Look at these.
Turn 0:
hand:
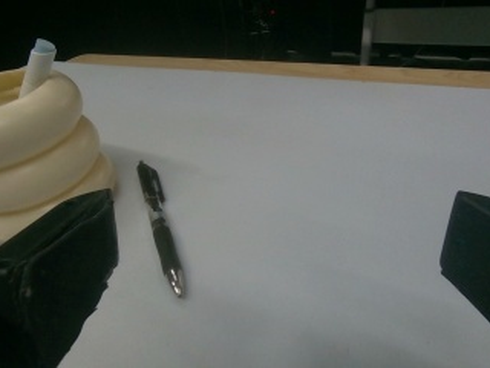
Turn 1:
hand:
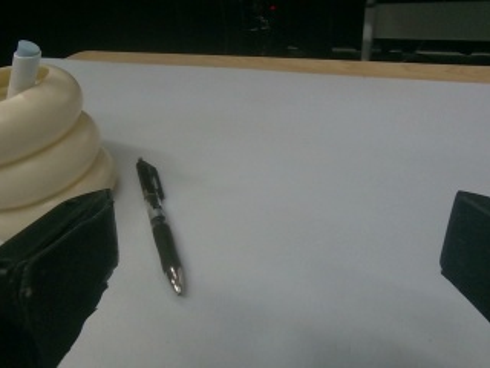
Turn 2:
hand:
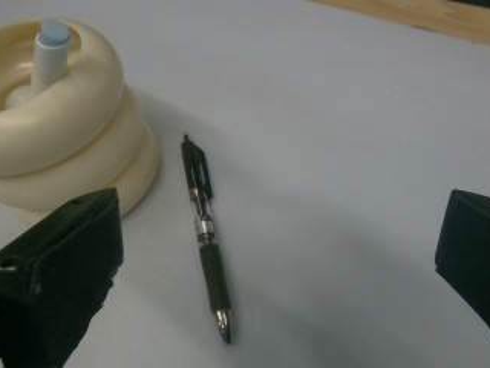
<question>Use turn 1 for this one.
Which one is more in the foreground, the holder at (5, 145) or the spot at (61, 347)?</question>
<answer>spot at (61, 347)</answer>
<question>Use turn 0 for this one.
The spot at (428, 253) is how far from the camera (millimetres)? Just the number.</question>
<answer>192</answer>
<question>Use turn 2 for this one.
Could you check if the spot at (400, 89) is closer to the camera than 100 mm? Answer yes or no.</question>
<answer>No</answer>
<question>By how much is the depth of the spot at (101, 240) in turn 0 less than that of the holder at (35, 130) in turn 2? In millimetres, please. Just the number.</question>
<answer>69</answer>
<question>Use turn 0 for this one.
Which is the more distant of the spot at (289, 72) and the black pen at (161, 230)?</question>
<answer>spot at (289, 72)</answer>
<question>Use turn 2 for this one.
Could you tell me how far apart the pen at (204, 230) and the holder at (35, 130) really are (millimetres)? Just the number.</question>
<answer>101</answer>
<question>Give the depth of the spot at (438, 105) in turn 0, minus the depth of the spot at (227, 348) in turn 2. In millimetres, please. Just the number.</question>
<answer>145</answer>
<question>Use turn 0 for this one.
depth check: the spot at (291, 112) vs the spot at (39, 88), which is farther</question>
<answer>spot at (291, 112)</answer>
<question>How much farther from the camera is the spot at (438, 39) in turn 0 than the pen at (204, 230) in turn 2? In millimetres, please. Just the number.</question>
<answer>1264</answer>
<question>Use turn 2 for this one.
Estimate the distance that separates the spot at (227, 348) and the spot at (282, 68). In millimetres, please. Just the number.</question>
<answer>227</answer>
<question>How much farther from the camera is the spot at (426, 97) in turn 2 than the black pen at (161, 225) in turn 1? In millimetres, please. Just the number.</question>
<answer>36</answer>
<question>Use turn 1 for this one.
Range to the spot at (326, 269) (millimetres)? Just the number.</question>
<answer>191</answer>
